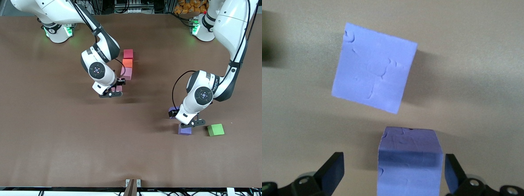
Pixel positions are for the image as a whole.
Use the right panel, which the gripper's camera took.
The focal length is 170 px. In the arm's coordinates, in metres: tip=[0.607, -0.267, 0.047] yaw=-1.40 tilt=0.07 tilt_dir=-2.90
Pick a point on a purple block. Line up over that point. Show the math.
Purple block: pixel (411, 166)
Spot straight below the gripper: (394, 162)
Gap right in the image ≈ 0.016 m
Gap up in the image ≈ -0.002 m
Image right, in the arm's axes = (cos(yaw), sin(yaw)) = (cos(-1.40), sin(-1.40)) = (0.170, -0.985)
Image up, in the arm's axes = (-sin(yaw), cos(yaw)) = (0.985, 0.170)
Move = gap right · image right + gap up · image up = 0.016 · (0.170, -0.985) + (-0.002) · (0.985, 0.170) = (0.001, -0.016) m
Target = tip + move = (0.607, -0.267) + (0.001, -0.016) = (0.608, -0.283) m
Distance to move = √(0.001² + (-0.016)²) = 0.016 m
Lined up before the move (within 0.02 m)? 0.016 < 0.02, so yes
